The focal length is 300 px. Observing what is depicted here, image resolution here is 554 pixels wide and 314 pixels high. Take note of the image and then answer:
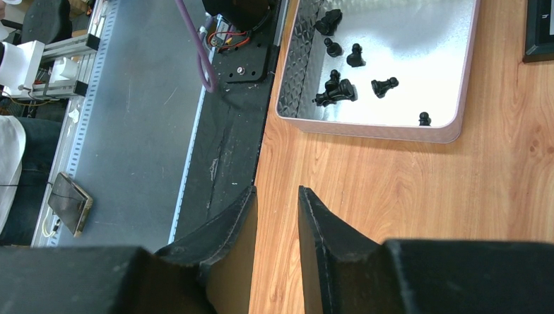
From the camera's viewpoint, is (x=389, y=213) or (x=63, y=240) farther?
(x=63, y=240)

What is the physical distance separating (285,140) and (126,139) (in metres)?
0.339

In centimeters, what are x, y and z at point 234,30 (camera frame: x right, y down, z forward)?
(-6.2, -18.5, 44.3)

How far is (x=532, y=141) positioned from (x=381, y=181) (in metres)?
0.123

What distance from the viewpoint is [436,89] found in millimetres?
285

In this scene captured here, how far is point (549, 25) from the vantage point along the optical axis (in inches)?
9.29

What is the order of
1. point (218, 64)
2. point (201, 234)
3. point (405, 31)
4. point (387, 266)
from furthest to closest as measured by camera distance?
point (218, 64) > point (405, 31) > point (201, 234) > point (387, 266)

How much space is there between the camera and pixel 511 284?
1.21 inches

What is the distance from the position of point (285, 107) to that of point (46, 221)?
63.6cm

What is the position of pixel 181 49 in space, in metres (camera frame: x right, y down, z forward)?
(-0.163, -0.182, 0.514)

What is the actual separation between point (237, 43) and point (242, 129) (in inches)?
5.09

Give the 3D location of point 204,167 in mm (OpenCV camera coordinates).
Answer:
(-102, 15, 429)

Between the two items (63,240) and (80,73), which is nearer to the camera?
(63,240)

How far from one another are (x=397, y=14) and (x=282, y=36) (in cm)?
14.8

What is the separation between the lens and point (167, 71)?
1.717ft

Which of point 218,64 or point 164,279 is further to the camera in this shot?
point 218,64

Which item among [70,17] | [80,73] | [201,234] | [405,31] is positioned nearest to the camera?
[201,234]

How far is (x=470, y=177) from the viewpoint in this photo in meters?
0.259

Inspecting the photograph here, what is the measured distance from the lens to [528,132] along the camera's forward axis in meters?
0.243

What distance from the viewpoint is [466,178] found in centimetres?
26.1

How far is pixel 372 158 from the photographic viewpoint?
30.8 centimetres

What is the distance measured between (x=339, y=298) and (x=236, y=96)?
39.2cm

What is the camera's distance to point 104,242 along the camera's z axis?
1.727 ft
